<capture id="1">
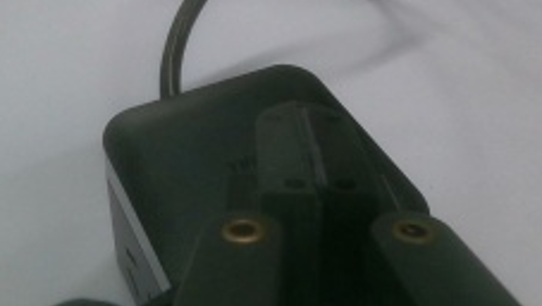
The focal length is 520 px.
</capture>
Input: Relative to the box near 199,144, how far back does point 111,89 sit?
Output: Roughly 8.3 centimeters
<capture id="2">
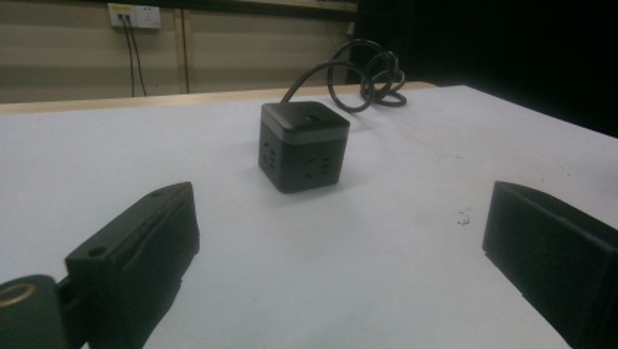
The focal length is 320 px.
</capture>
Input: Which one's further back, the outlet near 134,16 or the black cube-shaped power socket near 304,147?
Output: The outlet
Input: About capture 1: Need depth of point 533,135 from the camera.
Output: Roughly 22.5 centimeters
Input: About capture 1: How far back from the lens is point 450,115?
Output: Roughly 22.2 centimeters
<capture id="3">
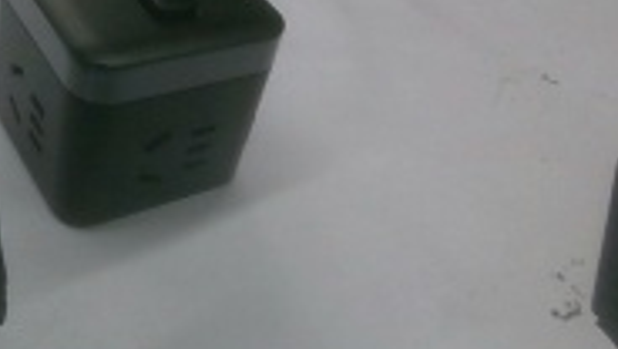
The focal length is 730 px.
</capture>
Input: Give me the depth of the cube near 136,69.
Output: Roughly 16.1 centimeters
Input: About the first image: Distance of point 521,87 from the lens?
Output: Roughly 24.4 centimeters
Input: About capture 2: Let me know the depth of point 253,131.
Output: Roughly 34.9 centimeters
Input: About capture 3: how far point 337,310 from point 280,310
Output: Roughly 1.6 centimeters
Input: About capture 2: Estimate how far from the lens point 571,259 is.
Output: Roughly 6.6 centimeters
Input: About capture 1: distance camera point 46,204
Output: Roughly 16.5 centimeters
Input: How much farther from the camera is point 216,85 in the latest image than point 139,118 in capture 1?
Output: 6.4 centimeters
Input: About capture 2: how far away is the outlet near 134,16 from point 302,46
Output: Roughly 78.1 centimeters
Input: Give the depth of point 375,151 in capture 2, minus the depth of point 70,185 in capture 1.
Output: 17.6 centimeters
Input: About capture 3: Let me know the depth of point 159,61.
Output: Roughly 16.5 centimeters
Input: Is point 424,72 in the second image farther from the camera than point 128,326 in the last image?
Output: Yes
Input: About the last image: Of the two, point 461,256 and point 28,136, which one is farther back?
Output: Point 461,256
